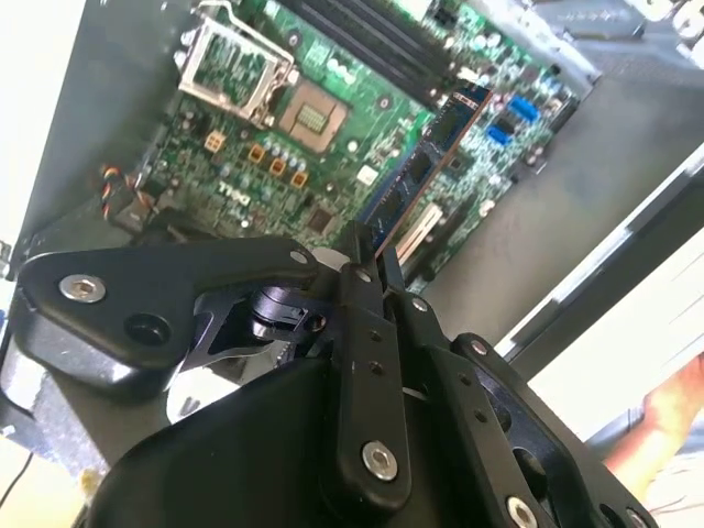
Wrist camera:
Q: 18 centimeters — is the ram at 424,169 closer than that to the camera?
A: Yes
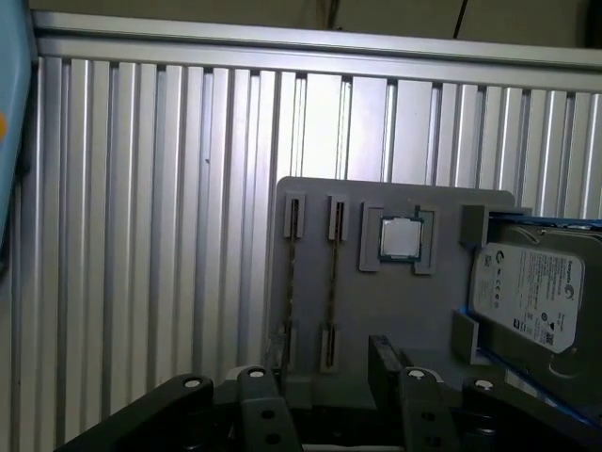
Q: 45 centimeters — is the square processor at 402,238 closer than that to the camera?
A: Yes
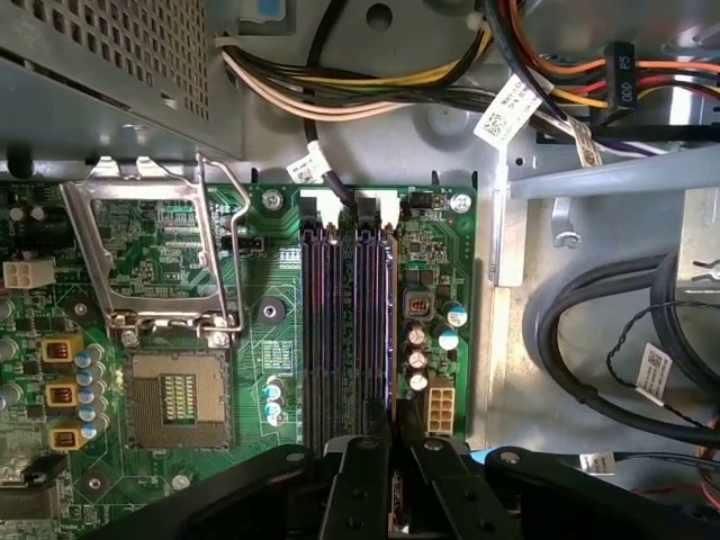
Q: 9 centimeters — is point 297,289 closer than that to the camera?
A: No
